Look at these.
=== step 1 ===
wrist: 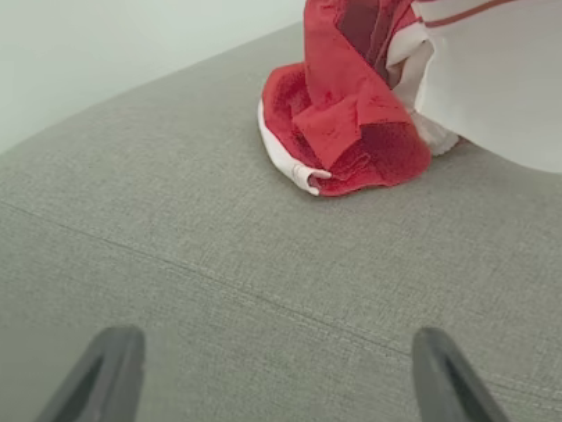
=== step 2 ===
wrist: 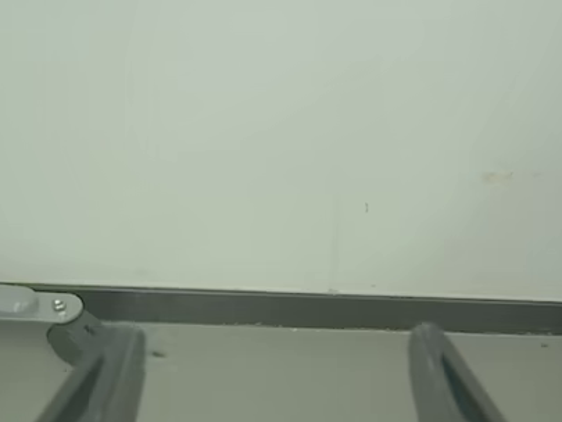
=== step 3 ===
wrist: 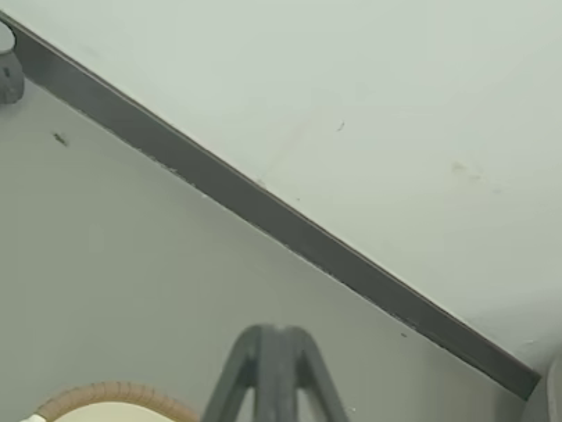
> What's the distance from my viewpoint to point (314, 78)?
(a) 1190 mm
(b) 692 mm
(b)
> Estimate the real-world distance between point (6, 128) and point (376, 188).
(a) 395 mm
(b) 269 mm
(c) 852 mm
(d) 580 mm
(a)
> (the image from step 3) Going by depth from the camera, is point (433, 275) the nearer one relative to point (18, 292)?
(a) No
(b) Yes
(a)
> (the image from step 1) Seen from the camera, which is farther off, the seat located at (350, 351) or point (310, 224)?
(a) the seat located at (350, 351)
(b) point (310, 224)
(b)
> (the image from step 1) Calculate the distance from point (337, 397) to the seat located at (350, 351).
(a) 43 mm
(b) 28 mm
(b)
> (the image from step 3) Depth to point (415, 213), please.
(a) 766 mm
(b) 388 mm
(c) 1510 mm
(a)
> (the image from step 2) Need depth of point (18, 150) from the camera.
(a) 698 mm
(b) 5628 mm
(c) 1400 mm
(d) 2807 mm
(a)
